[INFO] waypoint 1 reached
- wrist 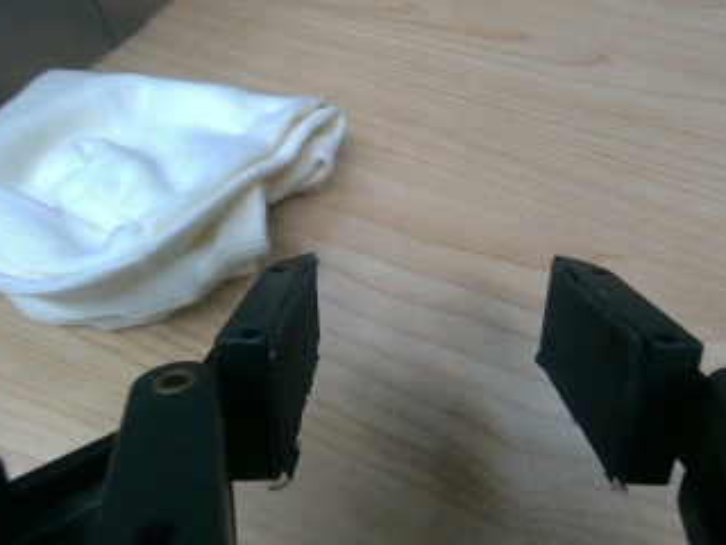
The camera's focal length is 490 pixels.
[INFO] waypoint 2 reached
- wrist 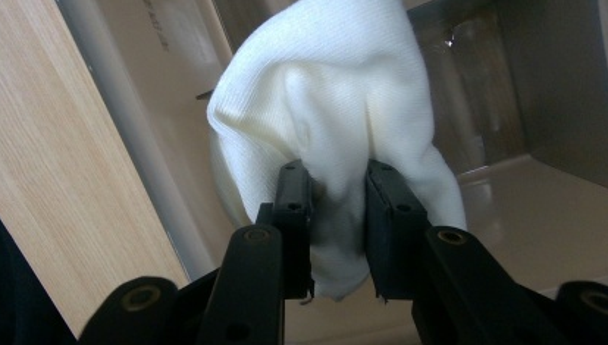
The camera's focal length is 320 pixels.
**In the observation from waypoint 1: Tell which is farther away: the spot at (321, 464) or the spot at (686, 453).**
spot at (321, 464)

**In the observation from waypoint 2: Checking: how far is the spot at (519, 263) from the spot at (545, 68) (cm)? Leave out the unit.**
9.3

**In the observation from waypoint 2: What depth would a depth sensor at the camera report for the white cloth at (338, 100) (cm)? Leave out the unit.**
9.3

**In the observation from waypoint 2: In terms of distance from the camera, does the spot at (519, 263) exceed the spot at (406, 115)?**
yes

